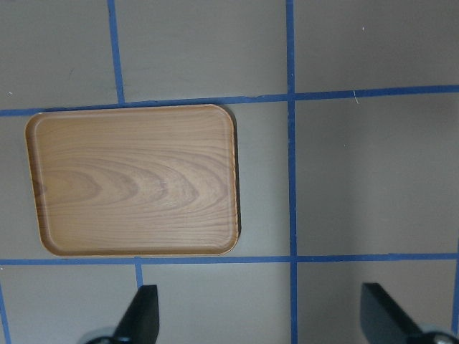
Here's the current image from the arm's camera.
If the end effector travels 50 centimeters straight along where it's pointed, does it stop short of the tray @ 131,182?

no

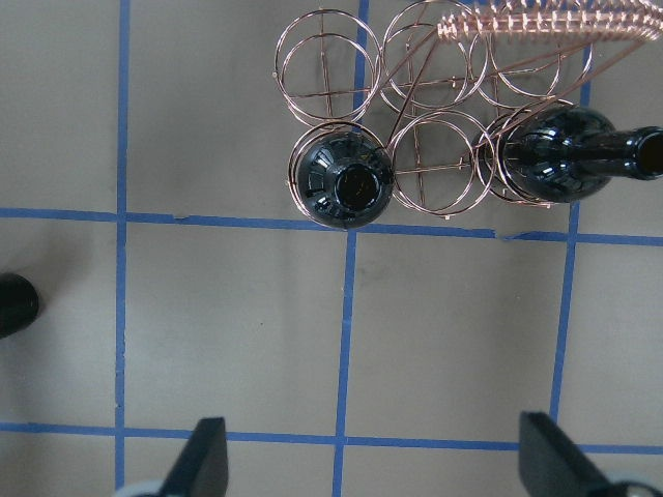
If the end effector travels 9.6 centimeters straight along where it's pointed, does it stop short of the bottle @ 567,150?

yes

